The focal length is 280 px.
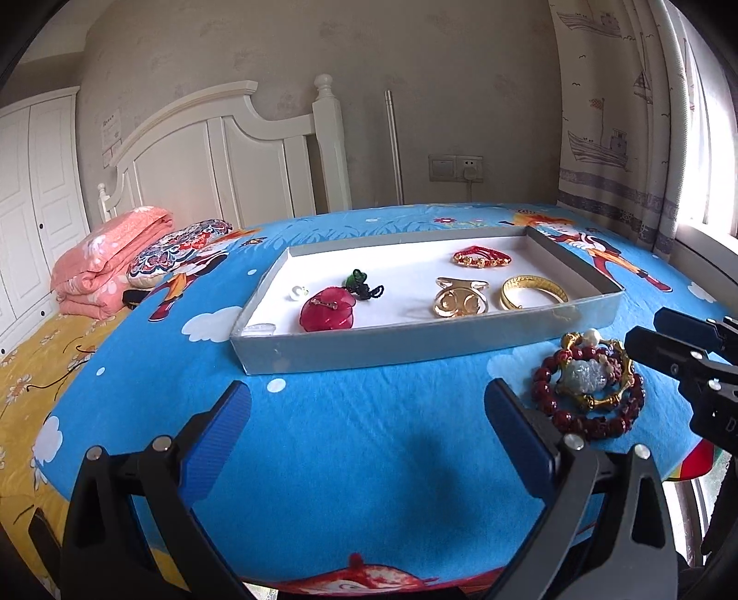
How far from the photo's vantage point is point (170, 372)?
0.617ft

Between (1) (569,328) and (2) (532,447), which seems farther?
(1) (569,328)

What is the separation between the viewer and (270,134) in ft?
2.643

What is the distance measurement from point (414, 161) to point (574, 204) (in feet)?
1.669

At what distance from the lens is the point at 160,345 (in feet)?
0.729

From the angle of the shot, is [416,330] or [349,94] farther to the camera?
[349,94]

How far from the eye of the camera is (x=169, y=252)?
24.57 inches

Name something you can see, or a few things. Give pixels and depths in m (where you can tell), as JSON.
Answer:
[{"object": "red bead bracelet", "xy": [544, 393]}, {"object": "shallow grey tray", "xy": [415, 344], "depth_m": 0.169}, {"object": "patterned pillow", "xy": [178, 249], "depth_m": 0.629}, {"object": "pink folded quilt", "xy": [109, 259]}, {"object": "gold bangle", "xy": [533, 292]}, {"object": "red flower brooch", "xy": [326, 309], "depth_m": 0.200}]

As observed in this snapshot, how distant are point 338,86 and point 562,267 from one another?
88.5cm

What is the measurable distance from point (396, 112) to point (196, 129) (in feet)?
2.547

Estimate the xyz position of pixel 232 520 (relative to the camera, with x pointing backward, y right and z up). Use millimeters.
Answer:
(-93, -63, -101)

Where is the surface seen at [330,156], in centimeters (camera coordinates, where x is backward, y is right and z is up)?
(-80.5, -11.6, 46.1)

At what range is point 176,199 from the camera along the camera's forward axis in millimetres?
988

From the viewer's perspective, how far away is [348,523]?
9.4 centimetres

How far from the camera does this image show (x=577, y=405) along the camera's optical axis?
0.121 metres

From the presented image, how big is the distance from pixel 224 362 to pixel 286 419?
0.270ft

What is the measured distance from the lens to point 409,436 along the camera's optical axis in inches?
5.19

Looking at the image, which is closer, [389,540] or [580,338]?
[389,540]
